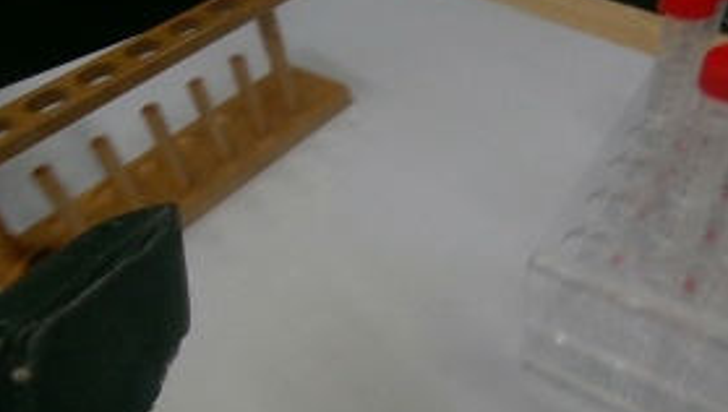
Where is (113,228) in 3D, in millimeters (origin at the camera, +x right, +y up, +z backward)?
(-33, -3, -78)

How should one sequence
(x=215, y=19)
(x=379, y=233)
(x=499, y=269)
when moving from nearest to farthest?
(x=499, y=269), (x=379, y=233), (x=215, y=19)

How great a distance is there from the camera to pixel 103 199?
13.87 inches

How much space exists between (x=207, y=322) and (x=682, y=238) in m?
0.220

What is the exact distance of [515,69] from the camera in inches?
16.39

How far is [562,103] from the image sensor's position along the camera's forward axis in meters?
0.377

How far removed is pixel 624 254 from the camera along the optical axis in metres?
0.195

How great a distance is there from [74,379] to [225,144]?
30.0cm

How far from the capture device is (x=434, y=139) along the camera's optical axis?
14.54 inches

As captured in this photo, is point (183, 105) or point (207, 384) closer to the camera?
point (207, 384)

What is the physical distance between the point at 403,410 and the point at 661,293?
0.382 feet

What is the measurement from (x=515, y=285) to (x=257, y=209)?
160mm

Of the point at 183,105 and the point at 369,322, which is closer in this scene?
the point at 369,322

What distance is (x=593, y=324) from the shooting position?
0.652 feet

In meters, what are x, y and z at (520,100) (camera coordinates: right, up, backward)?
(0.109, 0.074, -0.387)

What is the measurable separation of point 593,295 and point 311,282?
0.499ft

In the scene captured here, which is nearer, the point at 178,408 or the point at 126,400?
the point at 126,400

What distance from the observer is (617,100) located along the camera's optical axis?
371 millimetres

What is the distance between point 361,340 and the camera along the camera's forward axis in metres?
0.269

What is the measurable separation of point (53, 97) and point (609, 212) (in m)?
0.286

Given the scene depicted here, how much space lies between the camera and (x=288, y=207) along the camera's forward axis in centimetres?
34.4

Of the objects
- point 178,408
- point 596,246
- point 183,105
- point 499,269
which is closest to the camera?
point 596,246

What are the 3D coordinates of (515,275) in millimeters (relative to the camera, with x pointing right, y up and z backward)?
(76, -35, -282)
